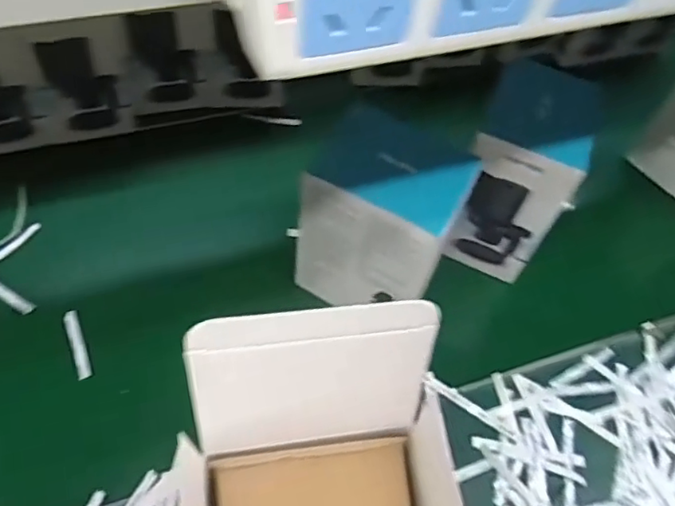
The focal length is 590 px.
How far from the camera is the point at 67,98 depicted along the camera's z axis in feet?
2.522

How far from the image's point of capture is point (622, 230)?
96.1 cm

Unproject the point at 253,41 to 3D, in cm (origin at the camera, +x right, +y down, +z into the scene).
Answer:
(-2.4, -6.1, 16.1)

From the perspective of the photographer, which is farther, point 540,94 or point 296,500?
point 540,94

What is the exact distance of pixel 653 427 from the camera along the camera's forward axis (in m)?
0.695

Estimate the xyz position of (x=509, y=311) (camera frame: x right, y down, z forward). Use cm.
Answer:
(27.8, 8.9, 97.9)

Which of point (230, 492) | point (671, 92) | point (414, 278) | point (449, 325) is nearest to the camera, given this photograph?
point (230, 492)

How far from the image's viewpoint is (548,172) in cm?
60.9

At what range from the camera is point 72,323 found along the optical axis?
27.54 inches

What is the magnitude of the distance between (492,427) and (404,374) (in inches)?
13.06

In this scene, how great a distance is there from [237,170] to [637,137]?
61.6 cm

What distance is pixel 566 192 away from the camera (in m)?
0.622

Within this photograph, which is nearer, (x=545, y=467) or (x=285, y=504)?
(x=285, y=504)

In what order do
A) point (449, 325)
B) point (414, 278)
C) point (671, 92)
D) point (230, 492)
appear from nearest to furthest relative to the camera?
point (230, 492), point (414, 278), point (671, 92), point (449, 325)

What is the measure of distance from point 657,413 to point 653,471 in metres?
0.067

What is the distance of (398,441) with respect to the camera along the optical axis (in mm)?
443

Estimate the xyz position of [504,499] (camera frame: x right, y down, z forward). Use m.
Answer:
(0.171, 0.248, 0.644)

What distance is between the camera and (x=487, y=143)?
2.066 feet

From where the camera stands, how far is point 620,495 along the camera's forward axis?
655 mm

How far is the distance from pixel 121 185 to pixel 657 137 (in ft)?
2.608

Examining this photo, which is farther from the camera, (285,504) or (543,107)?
(543,107)

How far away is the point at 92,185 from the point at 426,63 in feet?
1.788

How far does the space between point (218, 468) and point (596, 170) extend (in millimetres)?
789
